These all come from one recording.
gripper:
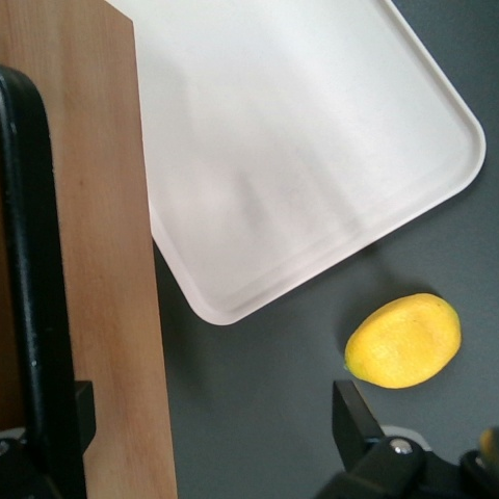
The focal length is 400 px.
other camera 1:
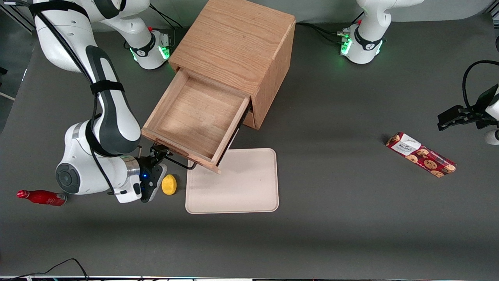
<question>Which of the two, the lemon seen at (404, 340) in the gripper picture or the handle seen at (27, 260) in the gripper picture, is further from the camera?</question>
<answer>the lemon</answer>
